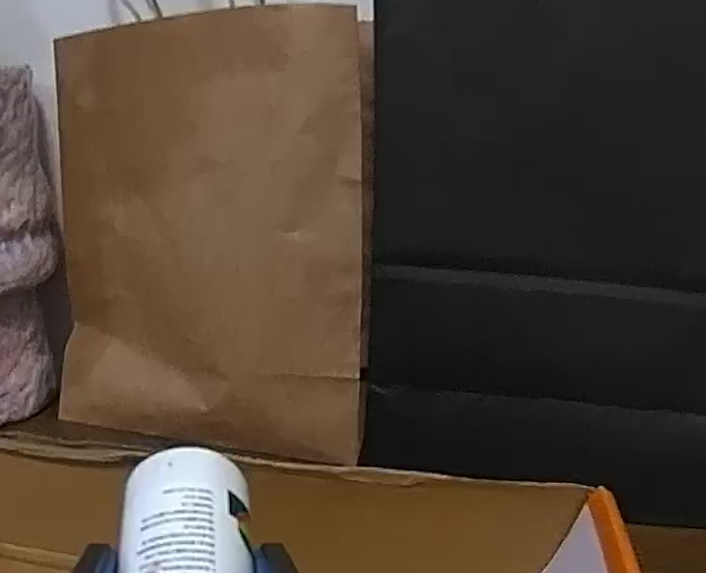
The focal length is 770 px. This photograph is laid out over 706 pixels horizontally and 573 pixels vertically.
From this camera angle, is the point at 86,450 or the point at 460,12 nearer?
the point at 86,450

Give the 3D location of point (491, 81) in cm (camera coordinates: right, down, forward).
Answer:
(7.0, -10.0, 36.5)

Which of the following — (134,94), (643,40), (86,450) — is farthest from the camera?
(134,94)

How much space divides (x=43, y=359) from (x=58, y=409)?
0.121ft

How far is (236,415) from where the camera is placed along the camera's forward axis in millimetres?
449

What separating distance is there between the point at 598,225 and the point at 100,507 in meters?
0.270

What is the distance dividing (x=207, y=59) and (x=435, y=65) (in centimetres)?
14.3

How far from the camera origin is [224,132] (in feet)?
1.431

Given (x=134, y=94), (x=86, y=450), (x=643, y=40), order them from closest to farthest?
1. (x=86, y=450)
2. (x=643, y=40)
3. (x=134, y=94)

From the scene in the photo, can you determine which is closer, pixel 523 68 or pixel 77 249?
pixel 523 68

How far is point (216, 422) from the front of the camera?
0.451 m

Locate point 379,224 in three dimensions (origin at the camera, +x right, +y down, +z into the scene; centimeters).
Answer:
(1.4, -3.1, 38.7)

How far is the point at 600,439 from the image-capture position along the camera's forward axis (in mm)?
387

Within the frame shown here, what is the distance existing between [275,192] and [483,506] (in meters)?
0.220

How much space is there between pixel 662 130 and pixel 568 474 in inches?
7.18

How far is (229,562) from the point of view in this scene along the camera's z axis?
0.127 m

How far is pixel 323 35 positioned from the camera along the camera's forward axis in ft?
1.391

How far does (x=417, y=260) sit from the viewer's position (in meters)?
0.387

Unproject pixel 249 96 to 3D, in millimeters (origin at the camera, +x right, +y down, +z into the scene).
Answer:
(-56, -109, 430)

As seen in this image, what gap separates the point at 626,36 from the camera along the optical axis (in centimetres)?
34.8

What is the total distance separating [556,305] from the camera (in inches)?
14.92

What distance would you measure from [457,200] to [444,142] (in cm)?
2.9

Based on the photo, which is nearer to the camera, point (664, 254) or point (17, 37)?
point (664, 254)
